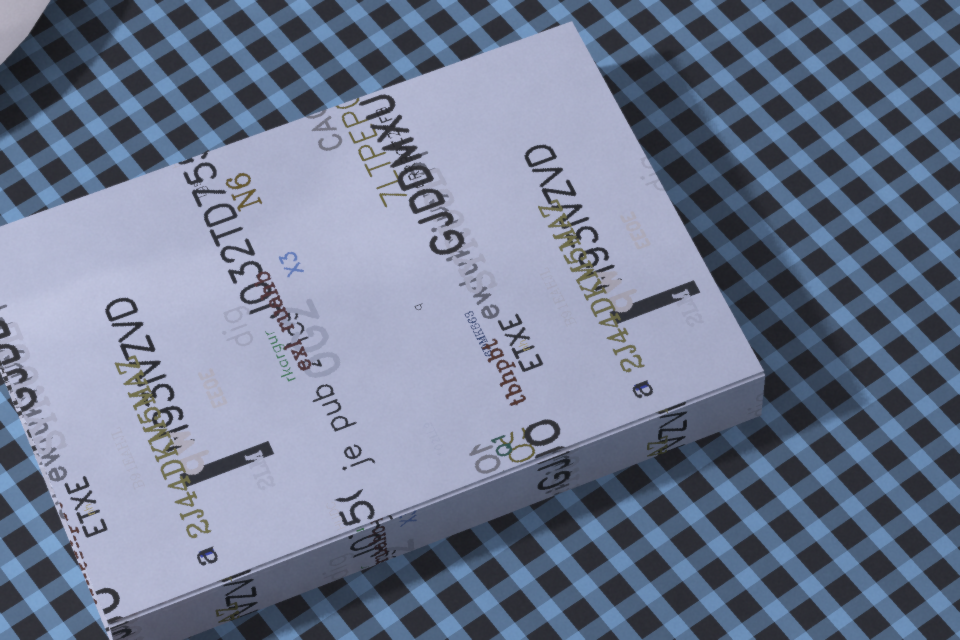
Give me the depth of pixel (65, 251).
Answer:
I'd estimate 93.3 centimetres.
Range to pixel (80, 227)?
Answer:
Depth: 93.8 centimetres.
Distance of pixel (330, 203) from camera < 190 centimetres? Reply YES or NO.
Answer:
YES
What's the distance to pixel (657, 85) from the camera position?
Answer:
It's about 98.7 centimetres away.
